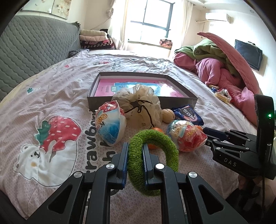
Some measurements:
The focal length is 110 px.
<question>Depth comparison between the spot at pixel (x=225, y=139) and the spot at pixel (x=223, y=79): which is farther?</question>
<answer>spot at pixel (x=223, y=79)</answer>
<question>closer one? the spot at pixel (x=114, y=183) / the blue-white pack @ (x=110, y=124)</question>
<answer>spot at pixel (x=114, y=183)</answer>
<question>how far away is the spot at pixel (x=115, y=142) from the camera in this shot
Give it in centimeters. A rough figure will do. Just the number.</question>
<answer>15</answer>
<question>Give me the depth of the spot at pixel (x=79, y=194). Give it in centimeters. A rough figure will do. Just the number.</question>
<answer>5</answer>
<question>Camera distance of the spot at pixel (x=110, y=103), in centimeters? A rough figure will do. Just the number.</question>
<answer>17</answer>
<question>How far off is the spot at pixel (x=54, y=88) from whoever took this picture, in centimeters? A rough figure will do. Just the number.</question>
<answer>28</answer>
